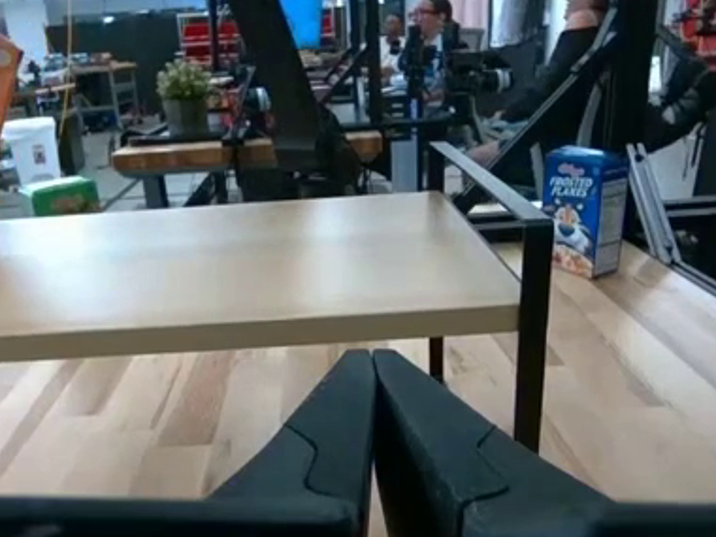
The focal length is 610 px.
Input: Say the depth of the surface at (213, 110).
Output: about 213.4cm
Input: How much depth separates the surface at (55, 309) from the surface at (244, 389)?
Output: about 22.1cm
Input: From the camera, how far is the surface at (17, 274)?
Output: about 30.8cm
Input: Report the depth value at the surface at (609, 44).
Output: about 72.6cm
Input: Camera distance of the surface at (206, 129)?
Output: about 208.9cm
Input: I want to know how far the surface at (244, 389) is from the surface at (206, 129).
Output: about 176.4cm
